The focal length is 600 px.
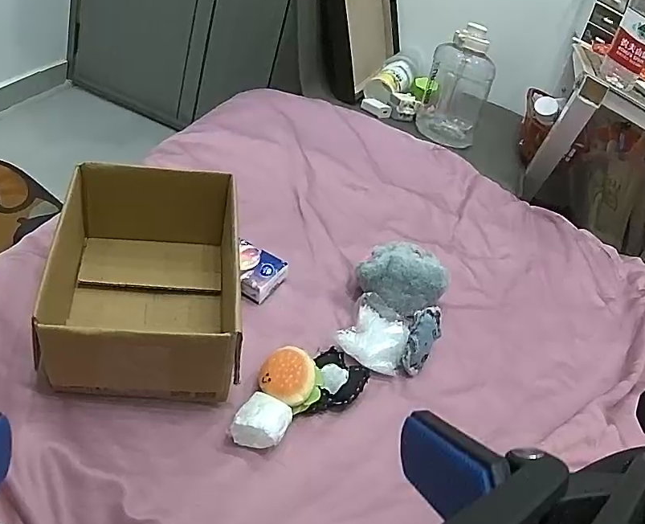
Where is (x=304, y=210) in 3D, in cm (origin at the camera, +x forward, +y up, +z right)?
(72.9, 6.3, -2.2)

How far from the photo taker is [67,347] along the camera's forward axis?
40.7 cm

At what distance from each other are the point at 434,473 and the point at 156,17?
1.71 metres

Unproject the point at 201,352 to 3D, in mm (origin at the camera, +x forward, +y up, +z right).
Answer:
(433, -67, -89)

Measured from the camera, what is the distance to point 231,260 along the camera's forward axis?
511 millimetres

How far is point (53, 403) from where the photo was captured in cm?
43.8

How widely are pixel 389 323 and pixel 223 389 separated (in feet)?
0.60

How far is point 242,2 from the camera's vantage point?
1465mm

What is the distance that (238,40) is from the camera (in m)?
1.53

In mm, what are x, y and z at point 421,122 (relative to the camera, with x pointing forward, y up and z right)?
(1095, 259, 191)

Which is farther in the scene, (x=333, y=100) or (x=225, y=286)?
(x=333, y=100)

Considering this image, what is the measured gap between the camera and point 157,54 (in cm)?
164.1

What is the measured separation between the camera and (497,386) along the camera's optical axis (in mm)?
581

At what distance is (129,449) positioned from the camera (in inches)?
17.08

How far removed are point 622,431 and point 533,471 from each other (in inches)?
23.60

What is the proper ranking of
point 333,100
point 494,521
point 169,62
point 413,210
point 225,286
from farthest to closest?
point 169,62, point 333,100, point 413,210, point 225,286, point 494,521

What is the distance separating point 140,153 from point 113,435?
4.212 ft

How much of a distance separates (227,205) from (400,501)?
12.25 inches

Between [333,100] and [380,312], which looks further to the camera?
[333,100]

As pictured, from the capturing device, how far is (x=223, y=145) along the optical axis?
79.1cm

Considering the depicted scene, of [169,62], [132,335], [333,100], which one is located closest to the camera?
[132,335]

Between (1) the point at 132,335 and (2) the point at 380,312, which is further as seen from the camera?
(2) the point at 380,312

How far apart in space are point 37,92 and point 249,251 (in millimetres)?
1436
